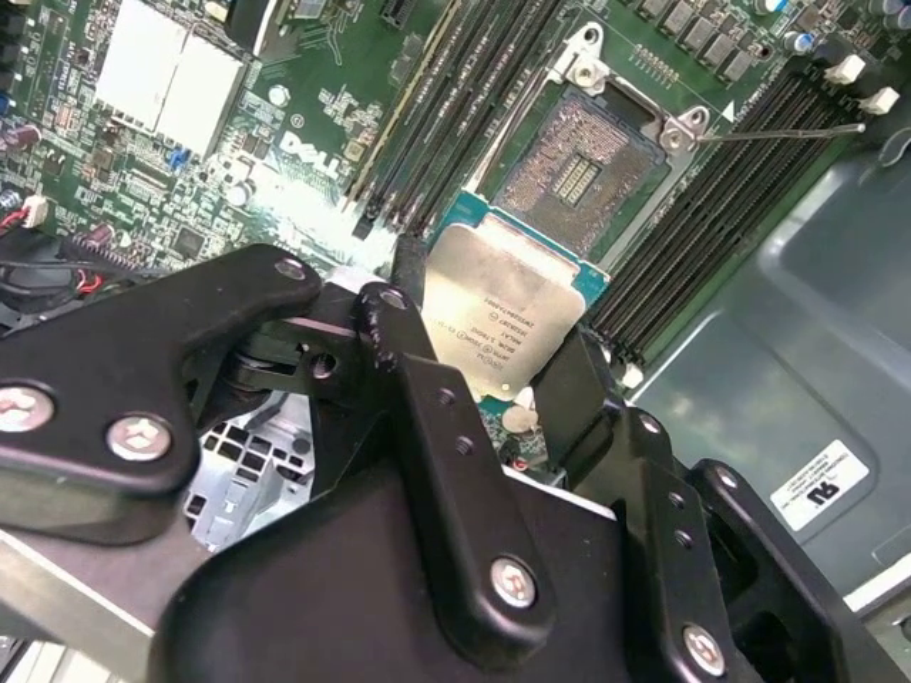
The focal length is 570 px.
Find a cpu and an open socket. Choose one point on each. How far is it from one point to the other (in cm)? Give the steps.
Cpu: pixel (506, 319), depth ≈ 14.6 cm
Open socket: pixel (585, 157), depth ≈ 23.8 cm
Gap across the image ≈ 8.3 cm
Depth gap = 23.8 - 14.6 = 9.2 cm
Distance = sqrt(gap across the image^2 + depth gap^2) = sqrt(8.3^2 + 9.2^2) = 12.4 cm
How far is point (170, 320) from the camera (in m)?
0.078
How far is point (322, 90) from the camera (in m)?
0.226
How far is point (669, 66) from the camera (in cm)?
22.4
